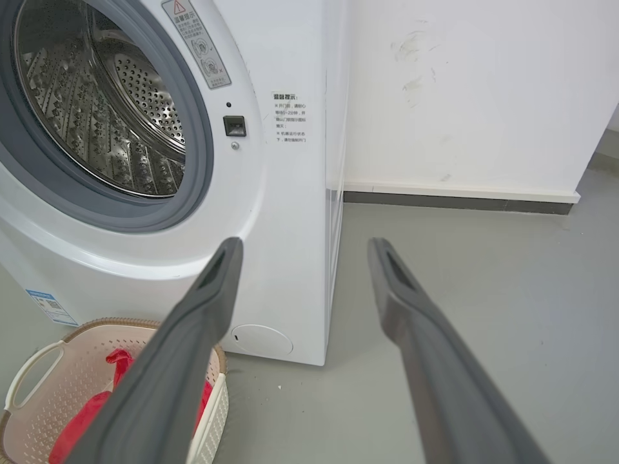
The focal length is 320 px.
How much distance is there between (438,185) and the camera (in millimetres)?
980

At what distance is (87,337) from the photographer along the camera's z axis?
54.4 centimetres

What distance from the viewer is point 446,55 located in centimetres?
76.4

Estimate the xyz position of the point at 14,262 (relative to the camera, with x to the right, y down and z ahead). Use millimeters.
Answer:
(-542, 57, 554)

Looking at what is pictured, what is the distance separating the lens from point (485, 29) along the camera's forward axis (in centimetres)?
71.7

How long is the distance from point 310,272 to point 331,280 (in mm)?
170

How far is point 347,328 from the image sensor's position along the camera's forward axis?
0.70 m

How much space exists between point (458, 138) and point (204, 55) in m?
0.78

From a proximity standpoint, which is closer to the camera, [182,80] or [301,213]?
[182,80]

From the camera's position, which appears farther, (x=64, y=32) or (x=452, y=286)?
(x=452, y=286)

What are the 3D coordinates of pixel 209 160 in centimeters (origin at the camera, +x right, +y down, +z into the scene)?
(-12.0, -8.6, 37.7)

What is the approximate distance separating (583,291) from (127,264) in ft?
3.21

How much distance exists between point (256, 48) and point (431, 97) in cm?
68.8

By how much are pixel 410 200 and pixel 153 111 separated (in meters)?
0.78

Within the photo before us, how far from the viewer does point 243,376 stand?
0.62m

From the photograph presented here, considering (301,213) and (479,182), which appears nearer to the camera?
(301,213)

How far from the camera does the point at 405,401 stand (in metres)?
0.58

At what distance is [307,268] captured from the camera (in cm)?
43.8

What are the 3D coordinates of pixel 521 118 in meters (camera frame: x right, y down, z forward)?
(0.545, -0.293, 0.822)

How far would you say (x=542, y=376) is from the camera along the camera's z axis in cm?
60.5

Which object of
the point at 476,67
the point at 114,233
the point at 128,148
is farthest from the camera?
the point at 476,67

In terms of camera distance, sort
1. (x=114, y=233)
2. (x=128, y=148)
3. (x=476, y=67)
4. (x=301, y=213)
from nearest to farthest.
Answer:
(x=301, y=213), (x=114, y=233), (x=128, y=148), (x=476, y=67)

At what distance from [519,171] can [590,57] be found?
11.98 inches
